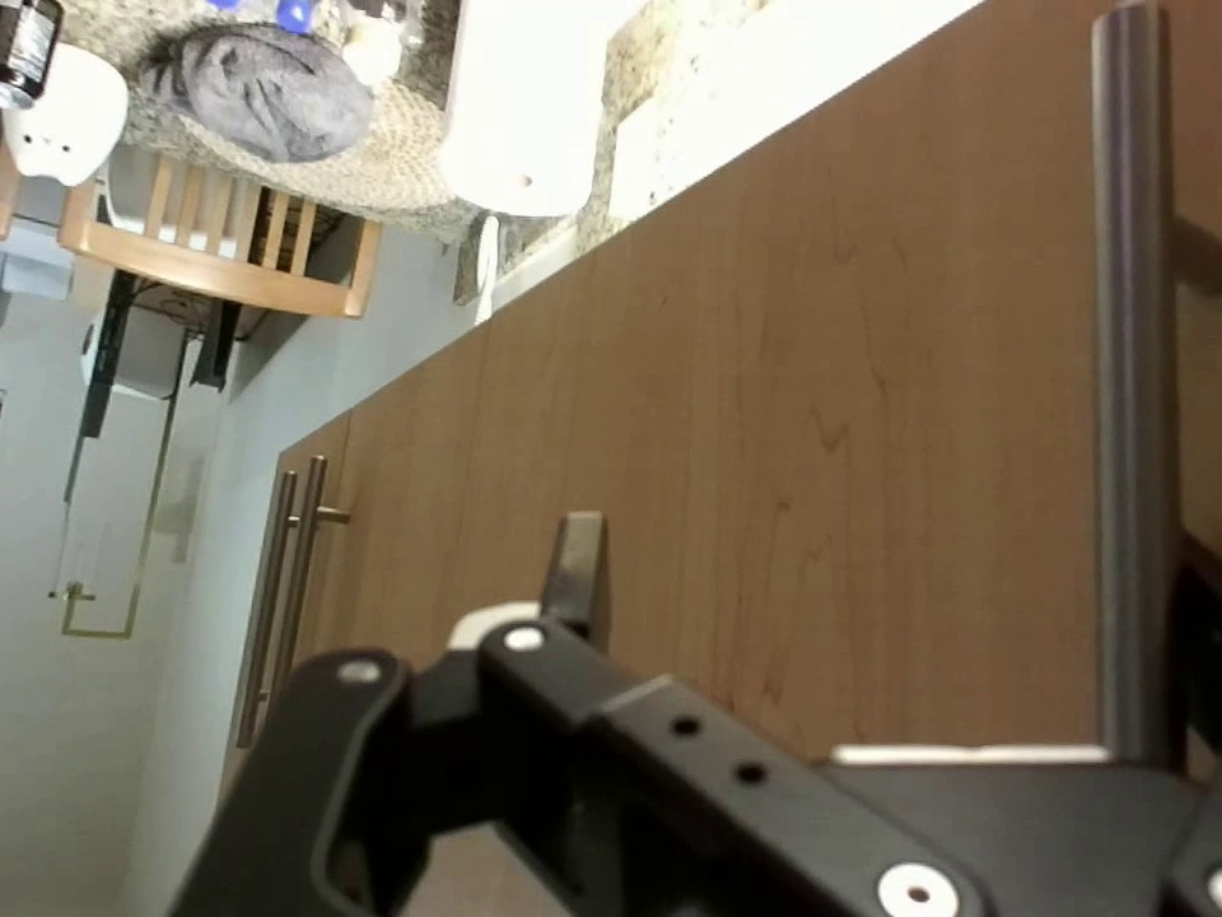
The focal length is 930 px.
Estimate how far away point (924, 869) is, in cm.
7.2
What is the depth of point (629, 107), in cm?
108.7
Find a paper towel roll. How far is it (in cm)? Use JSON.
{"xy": [531, 46], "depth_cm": 93.8}
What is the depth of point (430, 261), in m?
1.699
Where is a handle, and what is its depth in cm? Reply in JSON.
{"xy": [271, 564], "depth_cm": 71.8}
